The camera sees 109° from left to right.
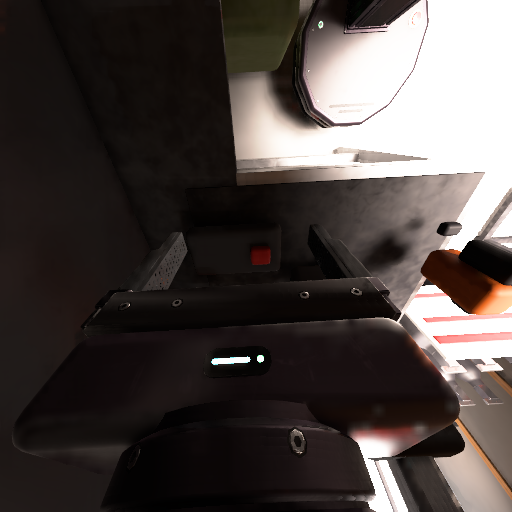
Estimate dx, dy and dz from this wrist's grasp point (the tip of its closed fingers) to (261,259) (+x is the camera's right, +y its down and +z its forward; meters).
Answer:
(0.023, 0.026, 0.333)

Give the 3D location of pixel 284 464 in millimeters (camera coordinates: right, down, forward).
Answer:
(5, 35, 31)

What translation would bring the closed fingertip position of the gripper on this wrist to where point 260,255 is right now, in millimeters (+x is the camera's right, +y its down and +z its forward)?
(21, 15, 325)

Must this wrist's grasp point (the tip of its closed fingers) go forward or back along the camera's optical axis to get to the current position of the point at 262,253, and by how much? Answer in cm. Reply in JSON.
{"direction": "forward", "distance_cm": 32.2}

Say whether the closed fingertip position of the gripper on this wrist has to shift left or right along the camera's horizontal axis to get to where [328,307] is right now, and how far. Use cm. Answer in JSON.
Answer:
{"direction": "right", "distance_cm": 3.5}

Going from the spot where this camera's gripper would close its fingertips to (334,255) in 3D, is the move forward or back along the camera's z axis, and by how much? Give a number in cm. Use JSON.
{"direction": "back", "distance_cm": 4.7}

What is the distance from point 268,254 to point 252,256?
0.044m

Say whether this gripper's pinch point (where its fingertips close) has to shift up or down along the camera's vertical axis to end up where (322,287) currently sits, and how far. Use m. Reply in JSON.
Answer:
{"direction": "down", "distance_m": 0.029}

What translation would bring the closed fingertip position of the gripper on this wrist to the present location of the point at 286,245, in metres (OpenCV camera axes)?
(0.106, -0.017, 0.414)

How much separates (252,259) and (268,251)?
5.0 cm

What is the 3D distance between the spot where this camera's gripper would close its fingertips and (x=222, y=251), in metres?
0.351

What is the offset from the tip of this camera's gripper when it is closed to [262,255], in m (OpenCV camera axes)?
(0.026, 0.015, 0.325)

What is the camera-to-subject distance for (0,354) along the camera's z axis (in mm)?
234

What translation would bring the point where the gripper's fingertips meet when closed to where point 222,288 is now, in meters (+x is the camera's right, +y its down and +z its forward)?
(-0.006, 0.030, -0.086)

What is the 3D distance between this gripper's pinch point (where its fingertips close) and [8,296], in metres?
0.344

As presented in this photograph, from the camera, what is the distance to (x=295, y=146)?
1165 millimetres

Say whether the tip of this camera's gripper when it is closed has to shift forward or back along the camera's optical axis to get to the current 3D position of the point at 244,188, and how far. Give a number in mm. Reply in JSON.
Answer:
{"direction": "forward", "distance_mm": 313}

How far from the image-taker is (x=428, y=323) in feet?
3.000

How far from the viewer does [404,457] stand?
23.2 centimetres

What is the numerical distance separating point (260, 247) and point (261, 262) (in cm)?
4.4
